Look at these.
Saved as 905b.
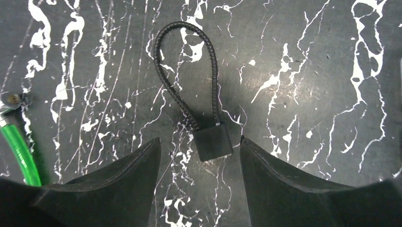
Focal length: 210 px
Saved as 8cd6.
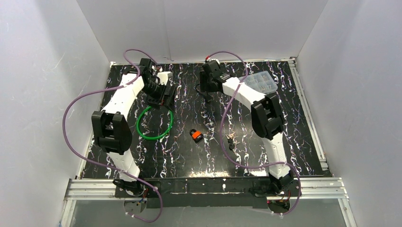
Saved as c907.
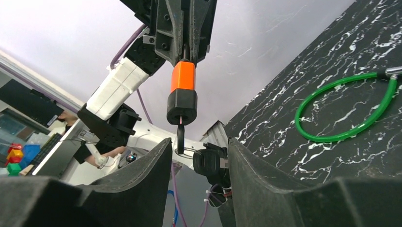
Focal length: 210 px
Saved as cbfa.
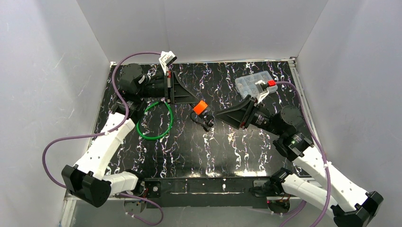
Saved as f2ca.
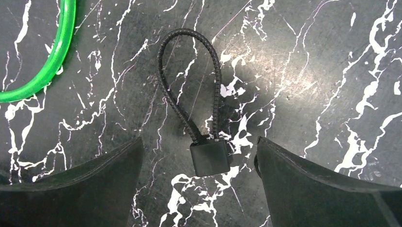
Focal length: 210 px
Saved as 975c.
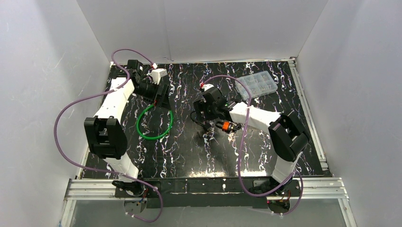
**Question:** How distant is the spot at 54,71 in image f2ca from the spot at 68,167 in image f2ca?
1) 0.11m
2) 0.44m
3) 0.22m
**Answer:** 1) 0.11m

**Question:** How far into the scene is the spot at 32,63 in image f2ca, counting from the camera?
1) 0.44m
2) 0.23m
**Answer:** 2) 0.23m

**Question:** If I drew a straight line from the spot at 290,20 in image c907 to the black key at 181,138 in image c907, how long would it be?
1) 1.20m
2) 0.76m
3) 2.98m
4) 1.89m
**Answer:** 2) 0.76m

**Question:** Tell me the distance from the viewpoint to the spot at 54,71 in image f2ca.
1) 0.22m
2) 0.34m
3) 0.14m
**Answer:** 1) 0.22m

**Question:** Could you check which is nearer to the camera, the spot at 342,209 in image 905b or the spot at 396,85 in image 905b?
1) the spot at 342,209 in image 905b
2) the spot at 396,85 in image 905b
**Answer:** 1) the spot at 342,209 in image 905b

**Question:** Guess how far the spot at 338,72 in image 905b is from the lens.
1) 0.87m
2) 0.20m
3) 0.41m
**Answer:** 2) 0.20m

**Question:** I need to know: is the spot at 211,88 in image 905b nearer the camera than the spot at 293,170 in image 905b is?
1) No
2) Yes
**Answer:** 1) No

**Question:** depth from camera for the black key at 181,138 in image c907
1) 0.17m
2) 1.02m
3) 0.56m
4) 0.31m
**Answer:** 1) 0.17m

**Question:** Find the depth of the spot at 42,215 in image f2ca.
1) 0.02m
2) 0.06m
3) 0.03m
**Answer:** 2) 0.06m

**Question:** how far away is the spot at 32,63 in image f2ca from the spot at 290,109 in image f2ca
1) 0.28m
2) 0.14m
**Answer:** 1) 0.28m

